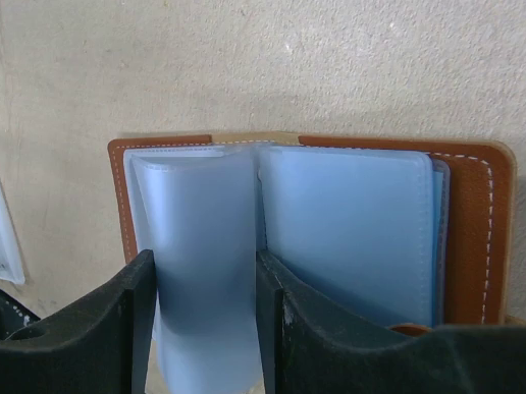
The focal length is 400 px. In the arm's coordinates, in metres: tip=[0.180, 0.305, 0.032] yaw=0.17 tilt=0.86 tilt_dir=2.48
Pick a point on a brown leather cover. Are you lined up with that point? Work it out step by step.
Brown leather cover: at (482, 167)
Spot straight below the gripper: (204, 258)
Offset right in the picture ≈ 0.080 m
Offset up in the picture ≈ 0.040 m
Picture right, in the arm's axes = (cos(yaw), sin(yaw)) = (cos(0.17), sin(0.17)) = (0.986, 0.169)
Picture up, in the arm's axes = (-sin(yaw), cos(yaw)) = (-0.169, 0.986)
Move = offset right * picture right + offset up * picture up = 0.080 * (0.986, 0.169) + 0.040 * (-0.169, 0.986) = (0.072, 0.053) m
Goal = tip + move = (0.180, 0.305) + (0.072, 0.053) = (0.252, 0.358) m
Distance to move = sqrt(0.072^2 + 0.053^2) = 0.089 m
Lined up (within 0.02 m)? 0.089 >= 0.02, so no
